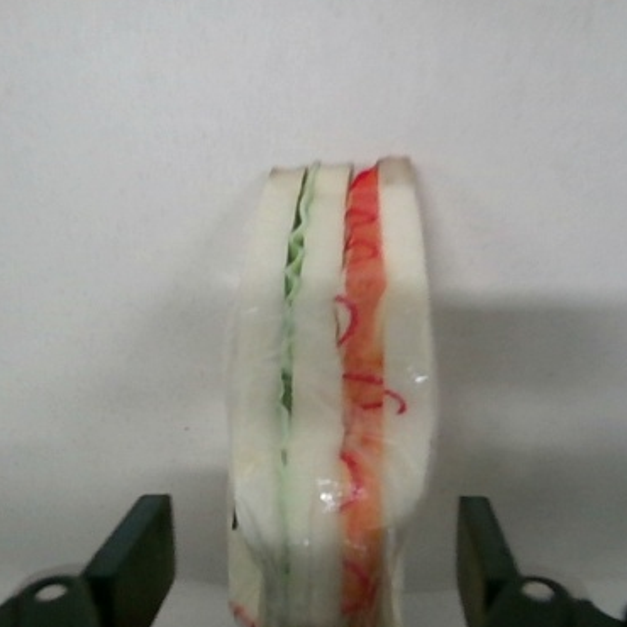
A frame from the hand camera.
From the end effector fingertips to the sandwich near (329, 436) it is 2.7 cm.
